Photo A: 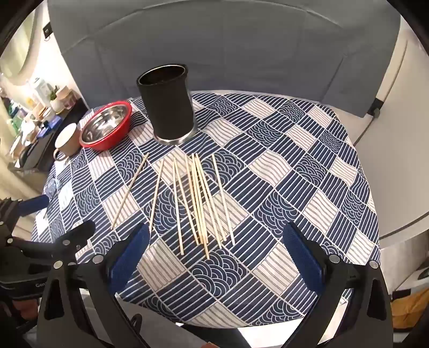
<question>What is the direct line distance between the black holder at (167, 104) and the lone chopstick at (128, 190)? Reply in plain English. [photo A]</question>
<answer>A string stretched from the black holder at (167, 104) to the lone chopstick at (128, 190) would measure 195 millimetres.</answer>
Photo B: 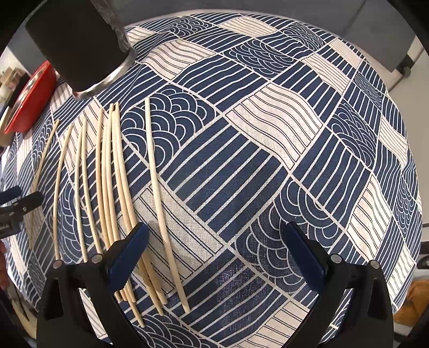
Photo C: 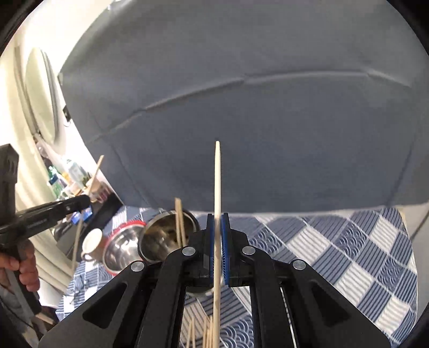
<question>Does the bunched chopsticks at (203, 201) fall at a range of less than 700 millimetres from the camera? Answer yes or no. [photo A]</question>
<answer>Yes</answer>
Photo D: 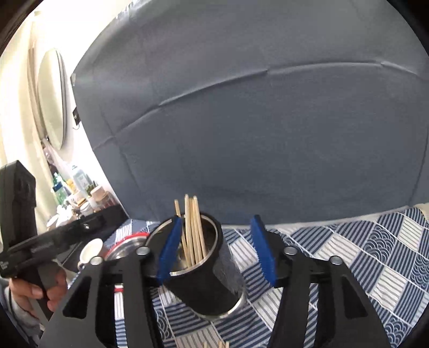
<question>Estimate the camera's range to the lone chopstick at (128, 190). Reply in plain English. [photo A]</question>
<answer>The z-distance from the camera to the lone chopstick at (128, 190) is 317 millimetres.</answer>
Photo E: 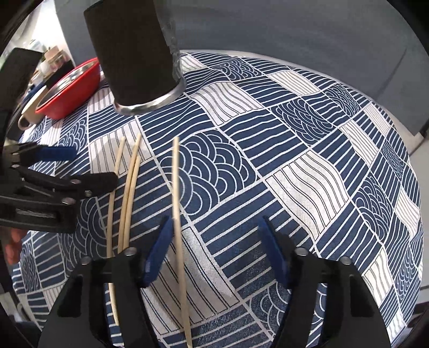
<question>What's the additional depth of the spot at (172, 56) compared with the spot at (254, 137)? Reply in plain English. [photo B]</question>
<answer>The spot at (172, 56) is more remote from the camera than the spot at (254, 137) by 31 millimetres.</answer>
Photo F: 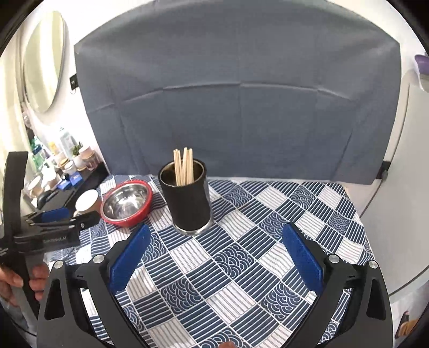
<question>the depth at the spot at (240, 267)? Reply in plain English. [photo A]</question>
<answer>The camera is separated from the spot at (240, 267) by 244 millimetres.</answer>
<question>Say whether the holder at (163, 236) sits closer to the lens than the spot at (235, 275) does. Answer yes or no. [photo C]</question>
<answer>No</answer>
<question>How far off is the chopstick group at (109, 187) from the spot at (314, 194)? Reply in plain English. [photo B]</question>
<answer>Measured point to point, the spot at (314, 194) and the chopstick group at (109, 187) are 167 millimetres apart.</answer>
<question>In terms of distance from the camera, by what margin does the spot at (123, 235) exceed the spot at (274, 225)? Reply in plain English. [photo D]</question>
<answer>From the viewpoint, the spot at (123, 235) is farther than the spot at (274, 225) by approximately 144 millimetres.</answer>
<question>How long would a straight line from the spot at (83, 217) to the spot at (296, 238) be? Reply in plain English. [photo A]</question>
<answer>Measured in 3D, the distance from the spot at (83, 217) to the spot at (296, 238) is 413 millimetres.</answer>
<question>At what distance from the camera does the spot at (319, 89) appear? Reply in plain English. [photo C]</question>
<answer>In camera coordinates, the spot at (319, 89) has a depth of 181 millimetres.</answer>
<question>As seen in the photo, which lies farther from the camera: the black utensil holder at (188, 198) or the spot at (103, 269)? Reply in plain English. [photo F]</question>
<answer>Out of the black utensil holder at (188, 198) and the spot at (103, 269), the one further from the camera is the black utensil holder at (188, 198).</answer>
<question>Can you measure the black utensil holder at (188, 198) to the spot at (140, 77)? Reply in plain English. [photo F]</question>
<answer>As the crow flies, the black utensil holder at (188, 198) to the spot at (140, 77) is 374 millimetres.</answer>
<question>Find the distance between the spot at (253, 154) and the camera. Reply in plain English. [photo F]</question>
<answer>Relative to the camera, the spot at (253, 154) sits at a depth of 495 millimetres.</answer>
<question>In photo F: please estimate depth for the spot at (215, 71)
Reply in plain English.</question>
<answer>In camera coordinates, the spot at (215, 71) has a depth of 356 millimetres.</answer>
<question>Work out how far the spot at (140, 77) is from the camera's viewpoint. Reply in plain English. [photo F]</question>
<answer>Measured from the camera, the spot at (140, 77) is 381 millimetres away.</answer>
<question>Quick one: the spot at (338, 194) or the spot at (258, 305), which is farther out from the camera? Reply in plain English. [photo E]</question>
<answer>Of the pair the spot at (258, 305) and the spot at (338, 194), the one farther out is the spot at (338, 194).</answer>
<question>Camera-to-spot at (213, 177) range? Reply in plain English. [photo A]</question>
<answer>The spot at (213, 177) sits 331 millimetres from the camera.</answer>
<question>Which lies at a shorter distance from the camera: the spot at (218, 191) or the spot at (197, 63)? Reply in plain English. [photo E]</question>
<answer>Comparing the spot at (218, 191) with the spot at (197, 63), the nearer to the camera is the spot at (218, 191).</answer>
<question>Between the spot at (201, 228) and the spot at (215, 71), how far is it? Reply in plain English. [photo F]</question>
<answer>The 3D distance between the spot at (215, 71) and the spot at (201, 228) comes to 403 millimetres.</answer>
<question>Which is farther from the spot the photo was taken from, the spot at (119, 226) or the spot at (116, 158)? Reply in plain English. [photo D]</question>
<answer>Between the spot at (119, 226) and the spot at (116, 158), the greater distance from the camera belongs to the spot at (119, 226).</answer>
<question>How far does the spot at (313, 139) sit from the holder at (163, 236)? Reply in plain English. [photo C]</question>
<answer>The actual distance between the holder at (163, 236) and the spot at (313, 139) is close to 309 millimetres.</answer>
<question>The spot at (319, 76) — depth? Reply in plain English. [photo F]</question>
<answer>The spot at (319, 76) has a depth from the camera of 303 millimetres.</answer>
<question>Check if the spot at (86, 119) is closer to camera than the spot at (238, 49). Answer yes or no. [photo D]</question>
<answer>No</answer>
